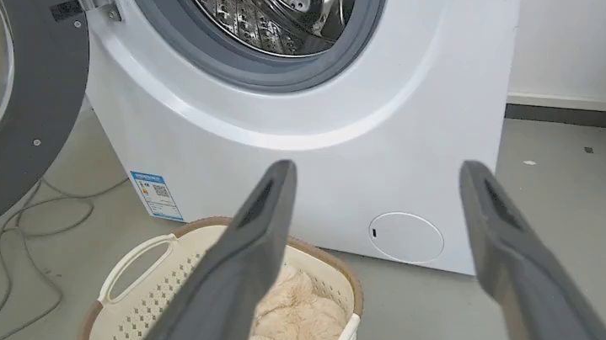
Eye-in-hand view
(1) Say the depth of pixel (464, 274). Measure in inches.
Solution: That's 25.7 inches.
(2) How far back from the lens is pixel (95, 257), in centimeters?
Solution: The depth is 84.2 centimeters.
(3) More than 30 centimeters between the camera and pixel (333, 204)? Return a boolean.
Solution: true
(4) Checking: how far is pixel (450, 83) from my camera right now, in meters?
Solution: Estimated at 0.431 meters.
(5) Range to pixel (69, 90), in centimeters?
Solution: It's roughly 56.1 centimeters from the lens.
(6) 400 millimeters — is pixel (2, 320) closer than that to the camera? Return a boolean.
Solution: false
